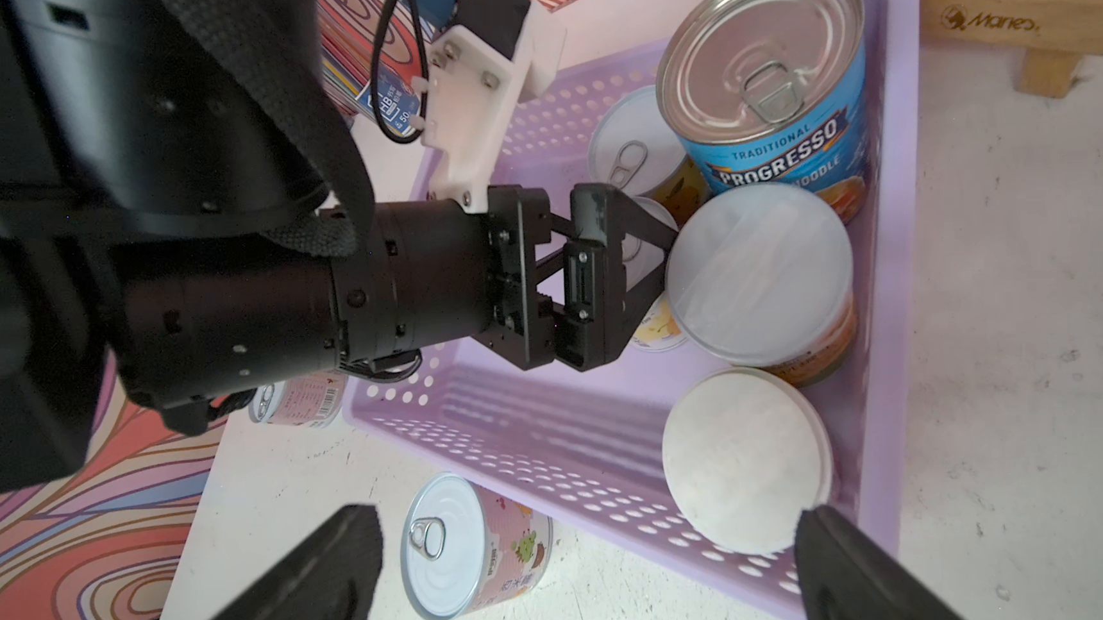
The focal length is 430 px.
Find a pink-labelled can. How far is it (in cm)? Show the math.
Pixel: (466, 549)
Edge pixels: (404, 530), (531, 587)
Span in the image = sqrt((531 - 404)^2 + (587 - 530)^2) = 139 px
Actual span: about 8.9 cm
Distance = focal length * actual span / span in the image = 430 * 8.9 / 139 = 27.5 cm
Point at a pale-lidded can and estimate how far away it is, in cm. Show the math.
Pixel: (747, 454)
Edge pixels: (692, 524), (800, 392)
Span in the image = sqrt((800 - 692)^2 + (524 - 392)^2) = 171 px
Actual span: about 6.7 cm
Distance = focal length * actual span / span in the image = 430 * 6.7 / 171 = 16.8 cm
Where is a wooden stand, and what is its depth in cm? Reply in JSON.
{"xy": [1025, 30], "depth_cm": 19.1}
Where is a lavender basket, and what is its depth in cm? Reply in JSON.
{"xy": [532, 435], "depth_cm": 32.8}
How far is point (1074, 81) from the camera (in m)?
0.218
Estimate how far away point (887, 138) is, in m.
0.176
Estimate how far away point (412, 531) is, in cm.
28.1
